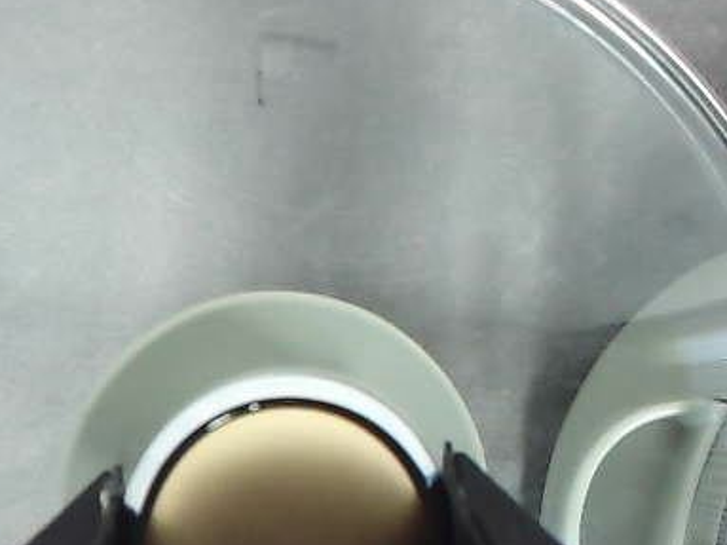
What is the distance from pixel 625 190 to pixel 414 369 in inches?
8.12

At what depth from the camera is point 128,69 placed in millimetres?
356

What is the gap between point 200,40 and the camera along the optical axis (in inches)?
14.24

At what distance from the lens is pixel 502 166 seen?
375 millimetres

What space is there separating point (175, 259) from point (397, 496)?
0.901ft

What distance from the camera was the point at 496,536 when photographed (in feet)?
0.281

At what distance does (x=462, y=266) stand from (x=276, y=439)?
28.4cm

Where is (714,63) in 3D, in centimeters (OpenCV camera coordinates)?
(15.0, -9.0, 38.6)

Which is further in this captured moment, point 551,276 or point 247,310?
point 551,276

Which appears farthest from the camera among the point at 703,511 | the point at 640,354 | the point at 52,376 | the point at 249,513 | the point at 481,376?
the point at 481,376

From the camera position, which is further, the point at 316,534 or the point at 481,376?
the point at 481,376

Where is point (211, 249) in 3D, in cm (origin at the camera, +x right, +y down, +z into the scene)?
(-6.3, -1.0, 35.5)

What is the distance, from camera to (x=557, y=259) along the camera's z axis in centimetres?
37.5

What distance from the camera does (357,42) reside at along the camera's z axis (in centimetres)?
37.2

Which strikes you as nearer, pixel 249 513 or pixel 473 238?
pixel 249 513

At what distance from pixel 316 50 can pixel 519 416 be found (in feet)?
0.583

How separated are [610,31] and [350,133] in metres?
0.201

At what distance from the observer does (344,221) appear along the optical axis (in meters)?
0.365

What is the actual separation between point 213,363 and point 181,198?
9.52 inches

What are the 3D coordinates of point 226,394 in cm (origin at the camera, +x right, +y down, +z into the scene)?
(-1.5, 1.3, 9.4)

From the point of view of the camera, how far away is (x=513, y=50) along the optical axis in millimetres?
379

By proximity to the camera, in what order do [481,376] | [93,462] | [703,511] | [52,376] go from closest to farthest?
[93,462], [703,511], [52,376], [481,376]

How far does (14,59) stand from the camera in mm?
350
